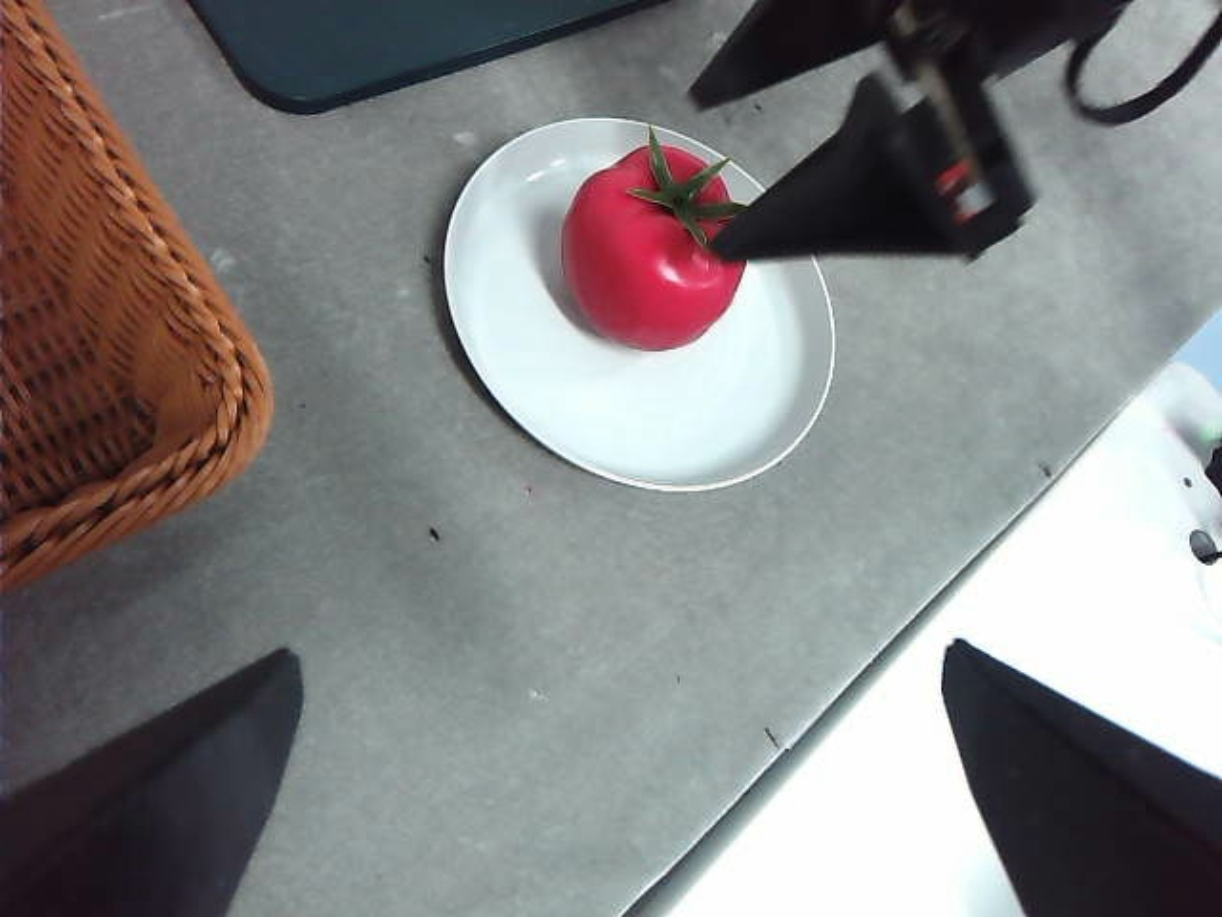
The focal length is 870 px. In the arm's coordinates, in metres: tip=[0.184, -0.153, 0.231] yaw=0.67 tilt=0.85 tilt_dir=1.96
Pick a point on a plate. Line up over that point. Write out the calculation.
Plate: at (575, 383)
Going straight down, the gripper lands at: (452, 798)
Offset right in the picture ≈ 0.037 m
Offset up in the picture ≈ 0.168 m
Picture right, in the arm's axes = (cos(yaw), sin(yaw)) = (cos(0.67), sin(0.67)) = (0.784, 0.621)
Picture up, in the arm's axes = (-sin(yaw), cos(yaw)) = (-0.621, 0.784)
Move = offset right × picture right + offset up × picture up = 0.037 × (0.784, 0.621) + 0.168 × (-0.621, 0.784) = (-0.075, 0.155) m
Goal = tip + move = (0.184, -0.153) + (-0.075, 0.155) = (0.109, 0.002) m
Distance to move = √((-0.075)² + 0.155²) = 0.172 m
Lined up before moving (within 0.02 m)? 0.172 ≥ 0.02, so no
